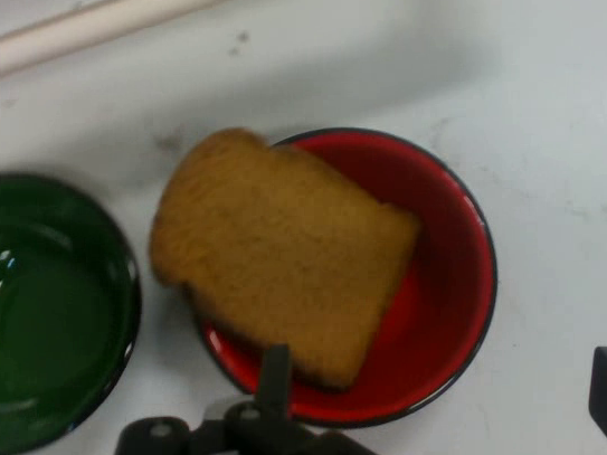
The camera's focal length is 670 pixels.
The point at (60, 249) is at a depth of 41.8 centimetres.
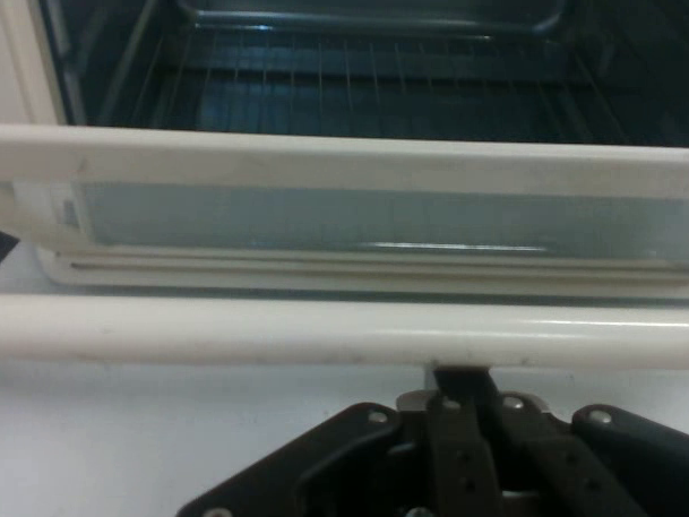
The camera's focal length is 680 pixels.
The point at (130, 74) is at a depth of 49.8 centimetres.
